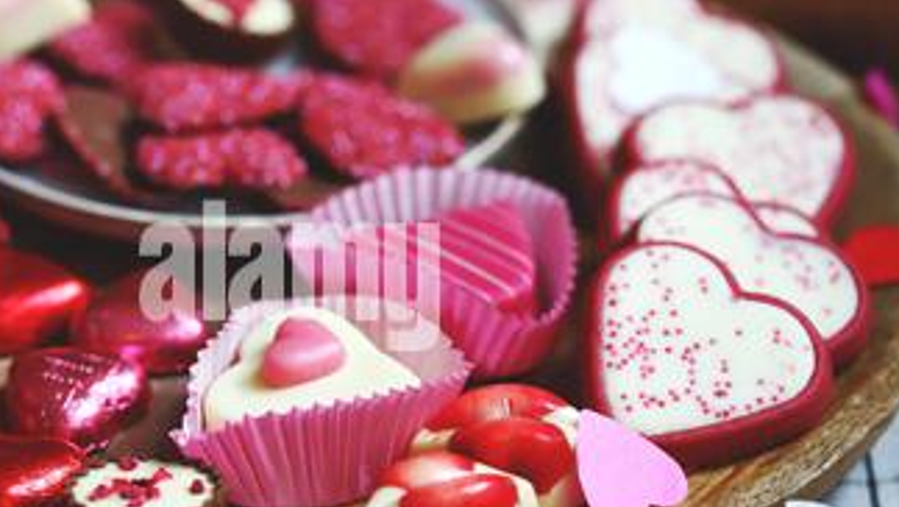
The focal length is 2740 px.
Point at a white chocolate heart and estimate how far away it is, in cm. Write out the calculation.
Location: (327, 388)
Opposite edges: (207, 391), (404, 366)
Size in pixels = √((404 - 207)² + (391 - 366)²) = 199 px
True size ≈ 3.3 cm
Distance = focal length × true size / size in pixels = 2740 × 3.3 / 199 = 45.4 cm
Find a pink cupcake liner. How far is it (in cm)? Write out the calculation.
Location: (321, 430)
Opposite edges: (187, 455), (463, 357)
Size in pixels = √((463 - 187)² + (455 - 357)²) = 293 px
True size ≈ 4.7 cm
Distance = focal length × true size / size in pixels = 2740 × 4.7 / 293 = 44.0 cm
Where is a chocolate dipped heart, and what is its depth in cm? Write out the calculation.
Location: (699, 357)
Opposite edges: (591, 296), (819, 419)
Size in pixels = √((819 - 591)² + (419 - 296)²) = 259 px
True size ≈ 4.3 cm
Distance = focal length × true size / size in pixels = 2740 × 4.3 / 259 = 45.5 cm
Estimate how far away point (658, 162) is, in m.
0.50
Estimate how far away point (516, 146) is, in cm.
53.5
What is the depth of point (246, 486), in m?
0.44
